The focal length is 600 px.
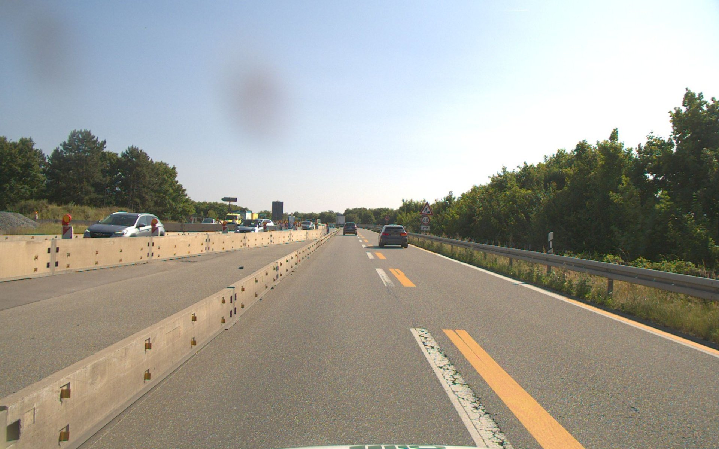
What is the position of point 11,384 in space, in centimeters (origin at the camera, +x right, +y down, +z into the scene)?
(-319, 141, 545)

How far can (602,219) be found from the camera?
2573 centimetres

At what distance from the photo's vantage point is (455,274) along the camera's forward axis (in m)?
18.4

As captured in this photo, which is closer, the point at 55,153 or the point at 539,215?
the point at 539,215

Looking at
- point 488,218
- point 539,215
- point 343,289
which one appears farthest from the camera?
point 488,218

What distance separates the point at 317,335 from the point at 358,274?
965 cm

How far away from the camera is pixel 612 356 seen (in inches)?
282

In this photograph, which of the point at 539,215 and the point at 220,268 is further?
the point at 539,215

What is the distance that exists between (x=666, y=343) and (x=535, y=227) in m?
20.7

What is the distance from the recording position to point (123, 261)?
19.1 meters

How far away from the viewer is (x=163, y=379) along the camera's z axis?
18.3ft

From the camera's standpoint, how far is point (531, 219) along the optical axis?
1160 inches

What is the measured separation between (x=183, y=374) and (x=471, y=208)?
43.8 metres

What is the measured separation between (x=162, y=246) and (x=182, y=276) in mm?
6455

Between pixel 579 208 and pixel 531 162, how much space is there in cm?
1577

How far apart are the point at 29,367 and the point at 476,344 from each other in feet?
16.5

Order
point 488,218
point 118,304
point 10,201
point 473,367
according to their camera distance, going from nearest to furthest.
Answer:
point 473,367 < point 118,304 < point 488,218 < point 10,201

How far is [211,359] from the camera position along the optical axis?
6645 millimetres

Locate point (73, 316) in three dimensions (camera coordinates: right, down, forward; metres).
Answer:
(-4.44, 1.39, 9.20)

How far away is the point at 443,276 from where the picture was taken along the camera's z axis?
17.7 m

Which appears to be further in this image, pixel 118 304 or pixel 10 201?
pixel 10 201

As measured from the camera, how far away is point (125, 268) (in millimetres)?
18167

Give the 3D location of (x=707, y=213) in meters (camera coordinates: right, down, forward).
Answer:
(11.08, -0.24, 19.55)
